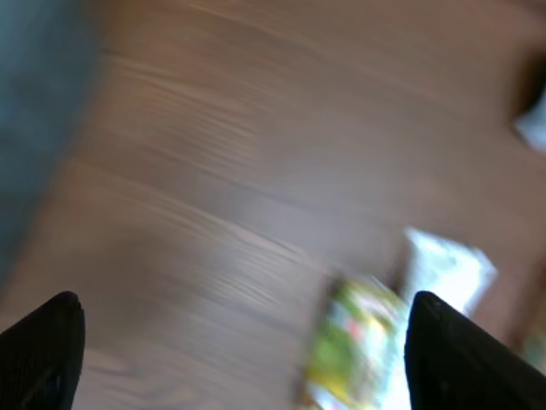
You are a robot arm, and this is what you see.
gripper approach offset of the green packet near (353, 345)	0.23 m
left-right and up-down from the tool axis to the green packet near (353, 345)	right 0.11 m, then down 0.27 m
